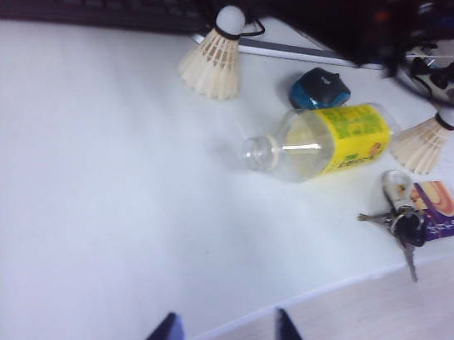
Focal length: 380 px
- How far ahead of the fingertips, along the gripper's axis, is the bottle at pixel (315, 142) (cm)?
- 23.6 cm.
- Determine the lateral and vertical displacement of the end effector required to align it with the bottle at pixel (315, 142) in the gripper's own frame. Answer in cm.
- Right: 5.0 cm, down: 5.9 cm.
